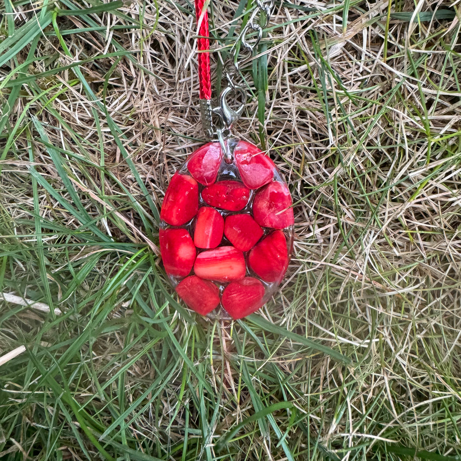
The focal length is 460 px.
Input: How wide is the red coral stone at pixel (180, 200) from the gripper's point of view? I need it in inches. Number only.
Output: 0.3
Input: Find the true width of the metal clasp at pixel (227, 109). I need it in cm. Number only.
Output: 0.7
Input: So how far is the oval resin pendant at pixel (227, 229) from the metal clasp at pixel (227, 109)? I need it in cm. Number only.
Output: 3.0
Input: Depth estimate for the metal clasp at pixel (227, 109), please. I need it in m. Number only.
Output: 0.117
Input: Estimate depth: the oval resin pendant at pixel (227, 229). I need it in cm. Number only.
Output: 11.6
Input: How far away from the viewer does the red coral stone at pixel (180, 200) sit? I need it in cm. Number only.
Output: 11.5
